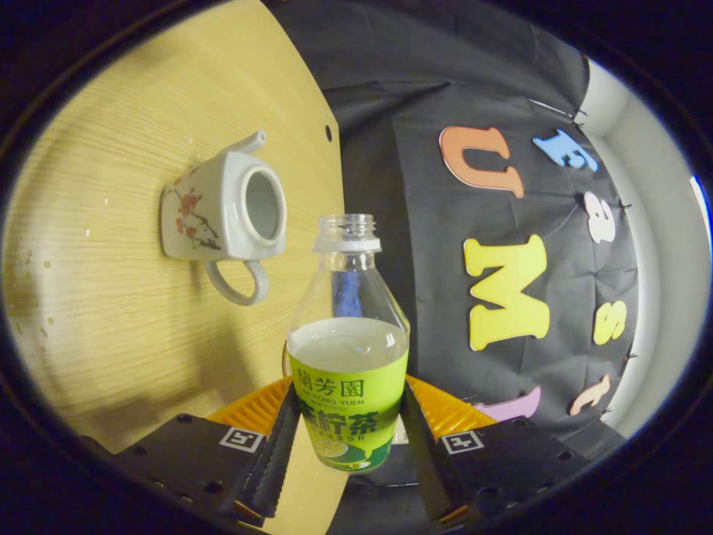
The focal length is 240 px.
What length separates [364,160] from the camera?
0.740 m

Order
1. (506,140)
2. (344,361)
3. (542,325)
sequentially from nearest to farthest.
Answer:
1. (344,361)
2. (542,325)
3. (506,140)

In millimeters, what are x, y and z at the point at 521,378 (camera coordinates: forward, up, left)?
(564, -408, -544)

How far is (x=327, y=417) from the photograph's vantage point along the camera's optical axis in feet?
0.321

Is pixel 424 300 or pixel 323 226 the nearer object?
pixel 323 226

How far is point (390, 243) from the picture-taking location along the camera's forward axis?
2.232ft

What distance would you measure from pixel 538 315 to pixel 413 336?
44.3 centimetres

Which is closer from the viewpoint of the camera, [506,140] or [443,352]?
[443,352]

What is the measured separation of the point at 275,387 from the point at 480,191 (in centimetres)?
83.0

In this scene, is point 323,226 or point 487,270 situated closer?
point 323,226

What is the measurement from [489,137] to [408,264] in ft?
2.395

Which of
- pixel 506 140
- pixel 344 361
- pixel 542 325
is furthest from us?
pixel 506 140

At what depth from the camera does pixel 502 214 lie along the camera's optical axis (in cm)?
67.4

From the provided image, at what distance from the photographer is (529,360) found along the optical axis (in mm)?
578

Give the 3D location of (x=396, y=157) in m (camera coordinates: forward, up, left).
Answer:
(0.733, 0.426, -0.136)

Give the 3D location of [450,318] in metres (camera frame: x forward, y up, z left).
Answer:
(0.632, -0.163, -0.269)

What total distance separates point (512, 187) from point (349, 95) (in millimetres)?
801

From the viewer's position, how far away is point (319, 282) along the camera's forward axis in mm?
111

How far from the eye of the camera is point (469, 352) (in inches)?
23.94

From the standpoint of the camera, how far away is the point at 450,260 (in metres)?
0.658

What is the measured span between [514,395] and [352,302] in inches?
32.49

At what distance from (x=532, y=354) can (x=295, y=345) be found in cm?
82.6

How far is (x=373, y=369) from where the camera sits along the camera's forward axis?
3.74 inches
